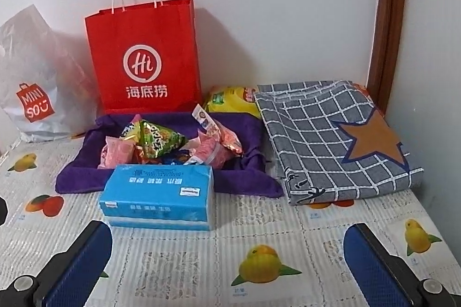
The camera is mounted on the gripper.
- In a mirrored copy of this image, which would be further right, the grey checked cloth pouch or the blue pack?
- The blue pack.
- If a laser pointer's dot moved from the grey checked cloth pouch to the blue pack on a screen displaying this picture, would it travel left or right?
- Left.
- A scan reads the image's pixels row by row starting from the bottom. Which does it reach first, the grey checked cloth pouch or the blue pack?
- The blue pack.
